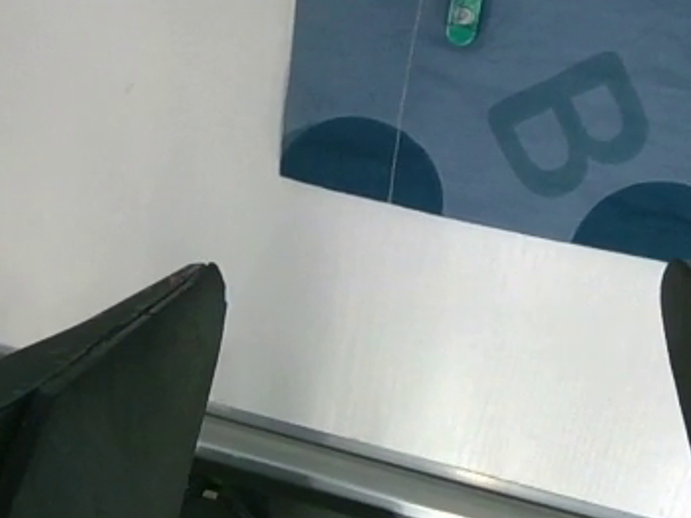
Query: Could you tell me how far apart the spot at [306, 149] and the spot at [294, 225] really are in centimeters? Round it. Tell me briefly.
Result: Estimated: 4 centimeters.
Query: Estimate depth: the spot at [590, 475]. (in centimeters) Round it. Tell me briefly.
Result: About 37 centimeters.
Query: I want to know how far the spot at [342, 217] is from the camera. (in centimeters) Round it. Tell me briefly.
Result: The camera is 34 centimeters from the spot at [342, 217].
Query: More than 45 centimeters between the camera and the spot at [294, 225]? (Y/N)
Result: N
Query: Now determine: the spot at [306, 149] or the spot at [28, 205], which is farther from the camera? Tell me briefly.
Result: The spot at [28, 205] is the more distant one.
